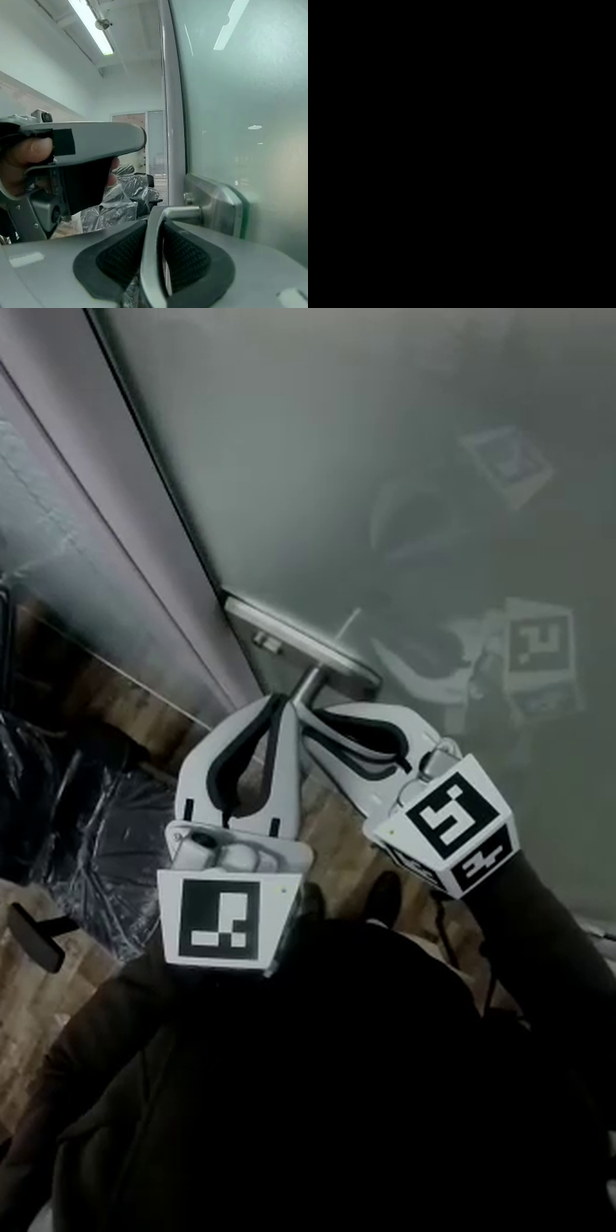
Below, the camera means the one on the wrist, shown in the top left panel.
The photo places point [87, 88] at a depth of 3.09 m.
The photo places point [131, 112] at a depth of 3.66 m.
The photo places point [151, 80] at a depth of 3.61 m.
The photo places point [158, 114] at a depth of 3.63 m.
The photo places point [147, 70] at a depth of 3.58 m.
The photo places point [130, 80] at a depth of 3.63 m.
